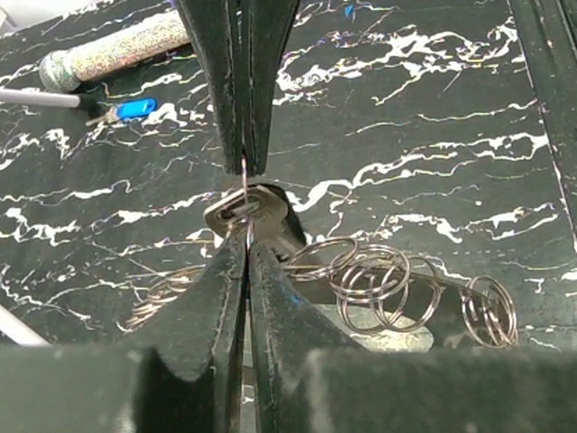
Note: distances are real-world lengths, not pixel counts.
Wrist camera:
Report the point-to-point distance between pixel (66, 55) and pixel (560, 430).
Pixel (560, 430) lies at a distance from pixel (66, 55) of about 686 mm.
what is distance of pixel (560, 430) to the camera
The estimated depth of pixel (560, 430) from the camera is 33 mm.
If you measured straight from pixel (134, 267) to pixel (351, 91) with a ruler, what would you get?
The distance of pixel (134, 267) from pixel (351, 91) is about 248 mm.
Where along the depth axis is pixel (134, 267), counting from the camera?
Relative to the camera, pixel (134, 267) sits at a depth of 475 mm.
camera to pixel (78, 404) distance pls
The estimated depth of pixel (78, 404) from the camera is 33 mm.
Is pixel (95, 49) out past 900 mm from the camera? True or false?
False.
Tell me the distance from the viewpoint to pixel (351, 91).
Pixel (351, 91) sits 494 mm from the camera.
